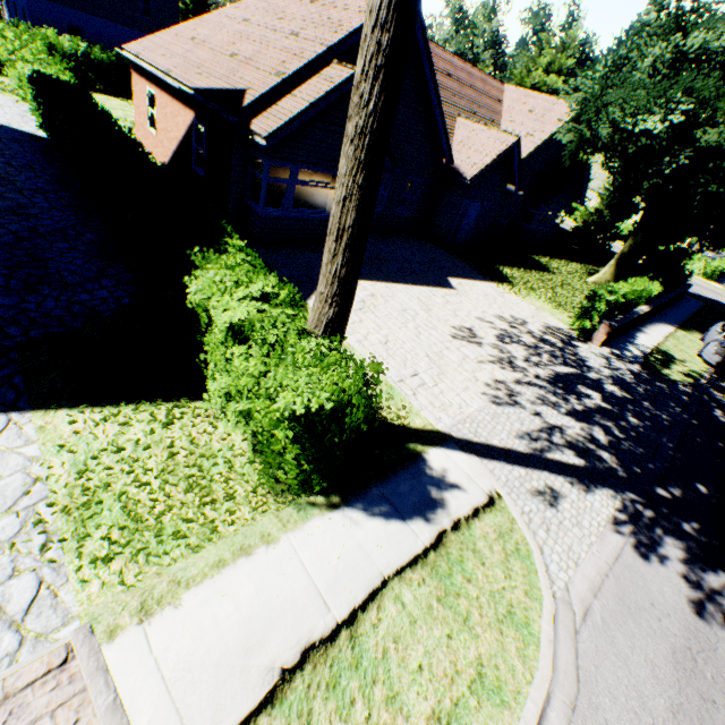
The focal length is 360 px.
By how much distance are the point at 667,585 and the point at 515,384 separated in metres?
4.99

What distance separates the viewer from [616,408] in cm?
1026

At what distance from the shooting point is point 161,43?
568 inches

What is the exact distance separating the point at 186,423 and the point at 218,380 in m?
0.84

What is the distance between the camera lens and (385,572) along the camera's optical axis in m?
4.84

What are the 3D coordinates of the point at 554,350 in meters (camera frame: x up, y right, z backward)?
(0.41, 6.55, -12.36)

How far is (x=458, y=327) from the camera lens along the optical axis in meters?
11.6

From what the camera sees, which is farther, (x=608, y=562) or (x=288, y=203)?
(x=288, y=203)

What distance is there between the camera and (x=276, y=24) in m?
12.3

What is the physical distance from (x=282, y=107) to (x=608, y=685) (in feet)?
45.0

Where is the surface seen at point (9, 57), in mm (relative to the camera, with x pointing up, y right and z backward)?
(13021, -15050, -15461)

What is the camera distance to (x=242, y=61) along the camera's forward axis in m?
11.6

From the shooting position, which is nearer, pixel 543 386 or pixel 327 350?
pixel 327 350

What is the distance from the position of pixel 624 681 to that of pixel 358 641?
11.9 ft

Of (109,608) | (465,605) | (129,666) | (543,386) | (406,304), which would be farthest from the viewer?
(406,304)

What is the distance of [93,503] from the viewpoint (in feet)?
15.0

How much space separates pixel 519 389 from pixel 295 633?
787 centimetres

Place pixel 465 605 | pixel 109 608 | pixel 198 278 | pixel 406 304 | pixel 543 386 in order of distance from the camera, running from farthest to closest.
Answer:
pixel 406 304 > pixel 543 386 > pixel 198 278 > pixel 465 605 > pixel 109 608

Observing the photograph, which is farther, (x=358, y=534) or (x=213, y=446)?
(x=213, y=446)

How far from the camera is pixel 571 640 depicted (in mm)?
4918

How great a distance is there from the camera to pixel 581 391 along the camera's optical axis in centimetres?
1053

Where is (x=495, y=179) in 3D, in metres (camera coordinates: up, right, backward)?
(9.32, 6.78, -18.47)

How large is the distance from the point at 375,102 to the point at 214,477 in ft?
16.9
